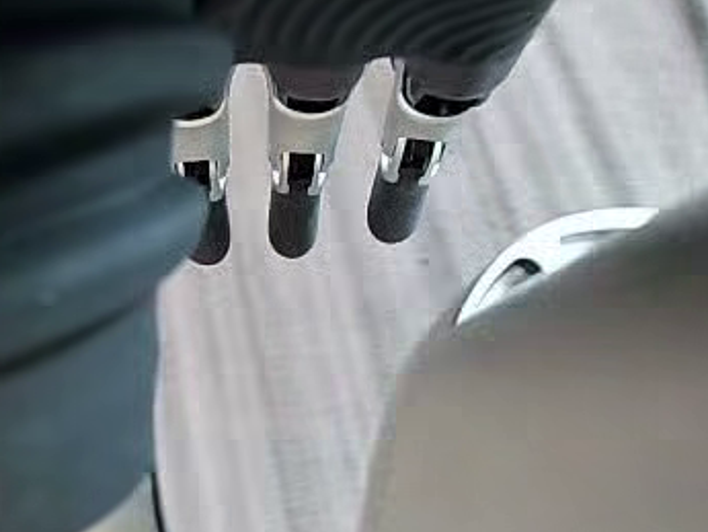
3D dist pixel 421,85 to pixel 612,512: 110 millimeters
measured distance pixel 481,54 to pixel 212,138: 63 millimeters
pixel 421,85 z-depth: 125 millimeters
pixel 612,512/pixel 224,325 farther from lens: pixel 224,325
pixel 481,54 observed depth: 102 millimeters
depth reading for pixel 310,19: 78 millimeters
